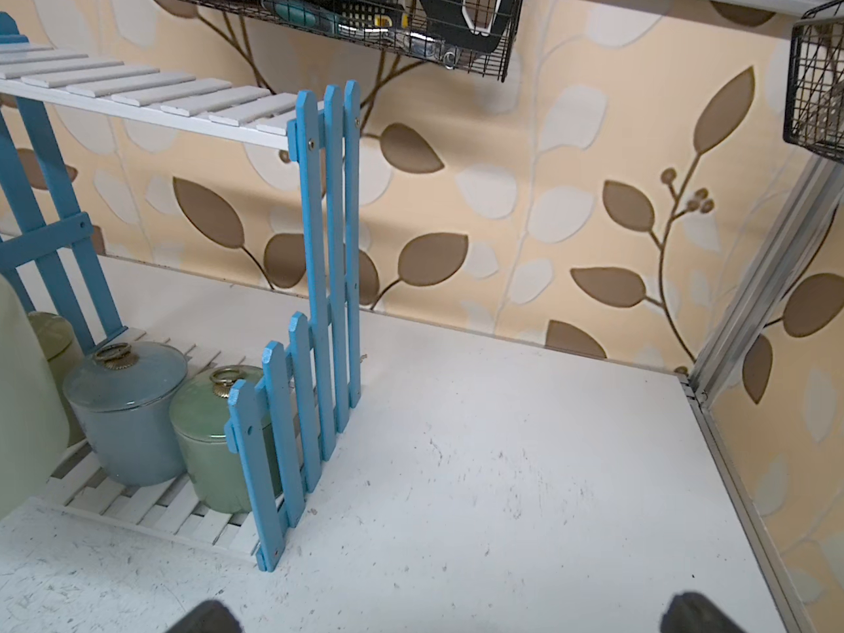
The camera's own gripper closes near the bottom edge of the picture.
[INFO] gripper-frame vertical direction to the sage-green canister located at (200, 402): down
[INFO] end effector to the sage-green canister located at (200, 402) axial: 21.7 centimeters
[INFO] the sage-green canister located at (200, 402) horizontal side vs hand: left
